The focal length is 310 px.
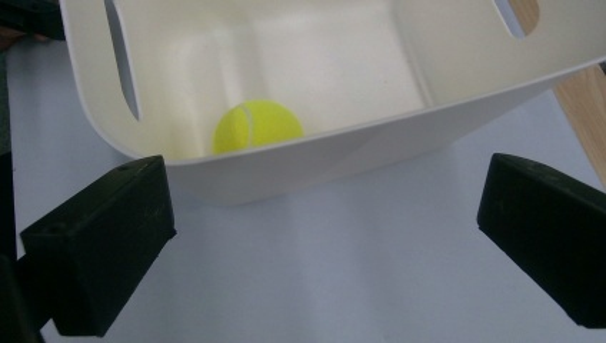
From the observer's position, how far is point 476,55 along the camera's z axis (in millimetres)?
244

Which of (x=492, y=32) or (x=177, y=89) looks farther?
(x=177, y=89)

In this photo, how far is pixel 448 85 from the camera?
10.80 inches

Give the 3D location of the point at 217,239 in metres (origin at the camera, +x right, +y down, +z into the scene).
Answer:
(-0.066, 0.054, 0.244)

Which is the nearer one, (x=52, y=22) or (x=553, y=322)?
(x=52, y=22)

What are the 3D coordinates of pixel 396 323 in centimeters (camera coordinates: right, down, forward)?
(7.4, 11.9, 24.2)

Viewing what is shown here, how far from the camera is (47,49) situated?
277 mm

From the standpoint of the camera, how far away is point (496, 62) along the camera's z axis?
230 mm

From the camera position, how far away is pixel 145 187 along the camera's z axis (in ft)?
0.248

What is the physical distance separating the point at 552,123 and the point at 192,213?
351 mm

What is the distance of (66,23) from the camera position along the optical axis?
115 millimetres

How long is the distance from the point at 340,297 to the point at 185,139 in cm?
17.8

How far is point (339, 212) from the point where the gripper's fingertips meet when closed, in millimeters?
152

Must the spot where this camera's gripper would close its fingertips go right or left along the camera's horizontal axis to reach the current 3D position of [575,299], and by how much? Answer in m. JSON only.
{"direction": "right", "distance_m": 0.049}

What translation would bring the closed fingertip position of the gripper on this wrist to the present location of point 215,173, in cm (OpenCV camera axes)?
(-4.5, -0.6, 1.5)

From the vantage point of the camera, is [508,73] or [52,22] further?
[508,73]

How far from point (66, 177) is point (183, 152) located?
0.318 ft

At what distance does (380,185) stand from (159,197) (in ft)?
0.710

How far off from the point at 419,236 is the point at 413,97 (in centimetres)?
12.8

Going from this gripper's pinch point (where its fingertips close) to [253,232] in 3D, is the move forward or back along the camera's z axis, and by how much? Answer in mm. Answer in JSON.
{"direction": "forward", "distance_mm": 136}

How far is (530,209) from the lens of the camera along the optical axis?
0.245 ft

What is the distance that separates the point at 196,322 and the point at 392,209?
178 mm

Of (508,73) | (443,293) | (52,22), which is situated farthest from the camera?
(443,293)

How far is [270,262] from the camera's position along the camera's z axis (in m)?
0.244

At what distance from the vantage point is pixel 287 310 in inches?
9.29

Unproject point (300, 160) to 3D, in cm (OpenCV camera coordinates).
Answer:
(-0.1, -0.5, 14.5)

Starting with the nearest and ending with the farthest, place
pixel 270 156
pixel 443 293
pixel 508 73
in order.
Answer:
pixel 270 156, pixel 508 73, pixel 443 293
